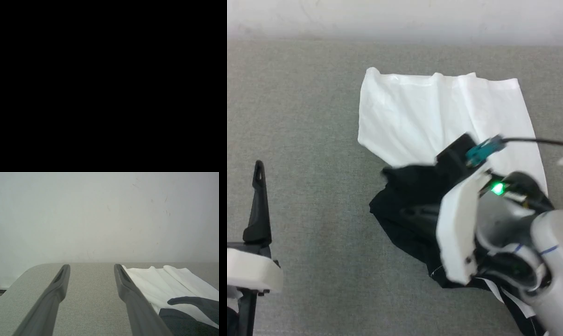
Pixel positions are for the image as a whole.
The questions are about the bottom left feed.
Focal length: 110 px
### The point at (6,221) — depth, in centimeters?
Maybe 52.1 cm.

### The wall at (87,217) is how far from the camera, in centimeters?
Somewhere near 54.3 cm.

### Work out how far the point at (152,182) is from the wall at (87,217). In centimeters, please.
Straight line: 32.1 cm.

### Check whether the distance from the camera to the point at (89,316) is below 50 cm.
Yep

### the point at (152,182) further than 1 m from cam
Nope

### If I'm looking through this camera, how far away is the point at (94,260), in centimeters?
Maybe 68.4 cm.

